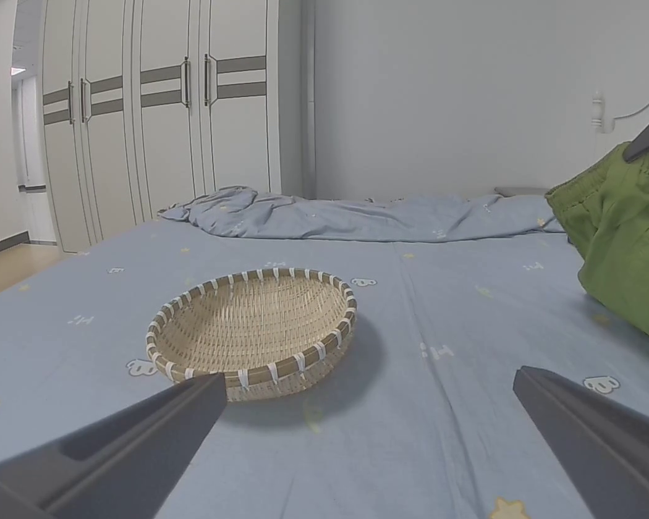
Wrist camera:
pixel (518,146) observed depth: 166cm
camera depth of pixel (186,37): 124cm
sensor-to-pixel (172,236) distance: 99cm
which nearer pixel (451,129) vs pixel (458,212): Pixel (458,212)
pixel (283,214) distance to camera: 105cm
